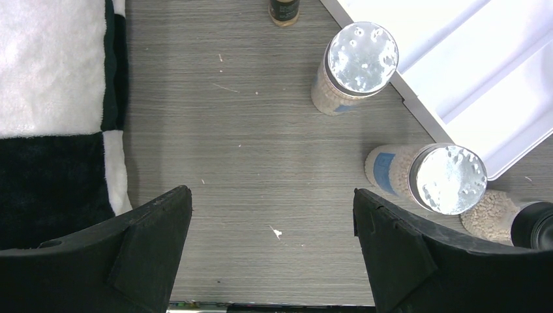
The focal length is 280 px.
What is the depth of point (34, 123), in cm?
22.6
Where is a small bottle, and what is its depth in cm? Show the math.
Location: (285, 21)
Opposite edges: (269, 13), (298, 13)
Size in pixels = 298 - 269 = 29 px
Physical size ≈ 3.5 cm
Distance from the camera = focal length * physical size / size in pixels = 280 * 3.5 / 29 = 33.8 cm
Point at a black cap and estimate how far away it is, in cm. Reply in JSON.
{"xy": [533, 223], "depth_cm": 26.5}
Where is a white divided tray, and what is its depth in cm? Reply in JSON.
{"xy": [473, 79], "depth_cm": 35.8}
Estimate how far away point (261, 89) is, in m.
0.372
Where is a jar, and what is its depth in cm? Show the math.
Location: (432, 174)
Opposite edges: (417, 203), (434, 143)
Size in pixels = sqrt((434 - 417)^2 + (203 - 143)^2) = 62 px
Physical size ≈ 5.1 cm
Distance from the camera = focal length * physical size / size in pixels = 280 * 5.1 / 62 = 23.0 cm
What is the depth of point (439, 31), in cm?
35.7
